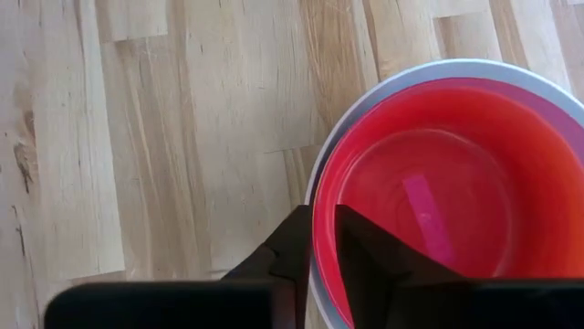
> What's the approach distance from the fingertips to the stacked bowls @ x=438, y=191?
Around 1.7 in to go.
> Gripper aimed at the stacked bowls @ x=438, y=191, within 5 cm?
no
